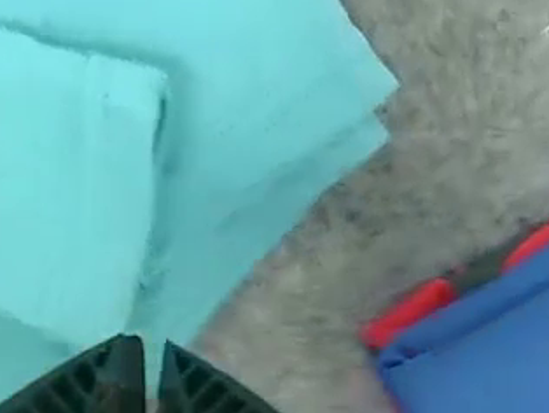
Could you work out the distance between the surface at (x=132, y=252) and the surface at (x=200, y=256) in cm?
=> about 2 cm
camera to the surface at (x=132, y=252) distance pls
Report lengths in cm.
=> about 20 cm
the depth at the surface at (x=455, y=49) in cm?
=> about 22 cm
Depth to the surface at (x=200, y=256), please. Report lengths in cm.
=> about 20 cm
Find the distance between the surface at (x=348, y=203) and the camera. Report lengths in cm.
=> about 22 cm
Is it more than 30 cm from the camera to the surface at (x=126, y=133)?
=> no
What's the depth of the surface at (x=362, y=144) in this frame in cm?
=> about 22 cm
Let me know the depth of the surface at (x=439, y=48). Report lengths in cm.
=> about 22 cm
